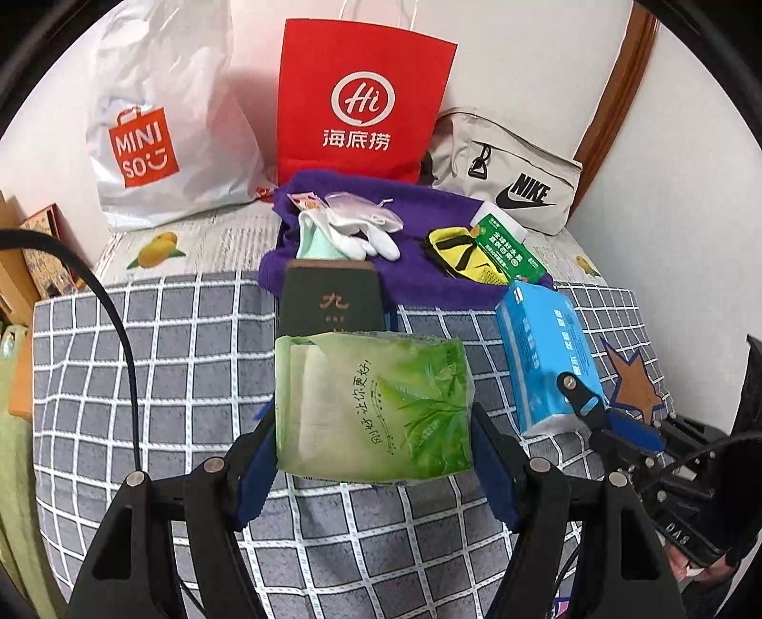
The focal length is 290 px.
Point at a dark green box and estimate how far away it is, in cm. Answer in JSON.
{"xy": [331, 300], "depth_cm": 21.7}
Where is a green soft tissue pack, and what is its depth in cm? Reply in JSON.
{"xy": [376, 381], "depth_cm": 10.2}
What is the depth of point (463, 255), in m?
0.35
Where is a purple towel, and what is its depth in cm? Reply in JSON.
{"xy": [429, 205], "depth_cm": 42.7}
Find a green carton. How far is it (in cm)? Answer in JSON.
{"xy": [510, 248], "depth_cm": 36.2}
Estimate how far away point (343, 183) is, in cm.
38.9
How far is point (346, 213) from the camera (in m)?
0.30
